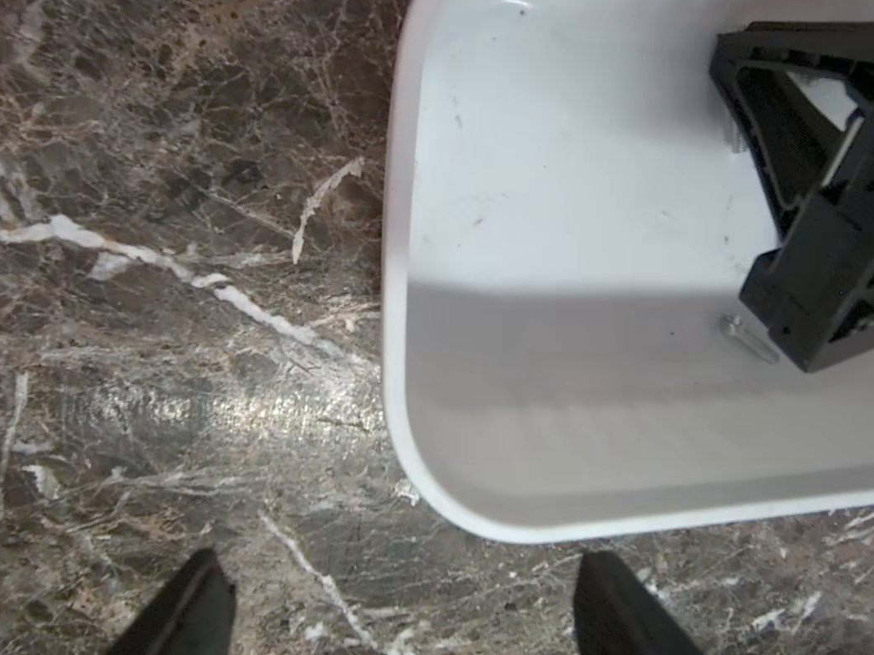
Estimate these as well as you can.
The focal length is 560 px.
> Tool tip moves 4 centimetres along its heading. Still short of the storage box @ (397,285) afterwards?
yes
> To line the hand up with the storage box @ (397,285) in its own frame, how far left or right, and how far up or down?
0.2 centimetres left; 2.5 centimetres up
